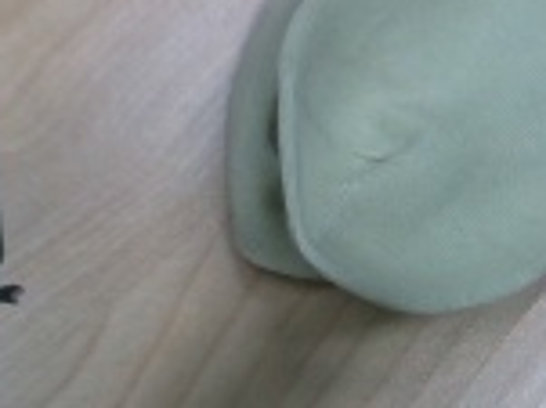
Checking: how far is pixel (385, 388) from my camera right now?
149 millimetres.
Report the depth value at the socks located at (536, 27).
172 millimetres.
Judging from the image, how far is pixel (330, 232) from pixel (385, 388)?
30 millimetres.
Estimate the camera's range to pixel (305, 391).
147 millimetres.
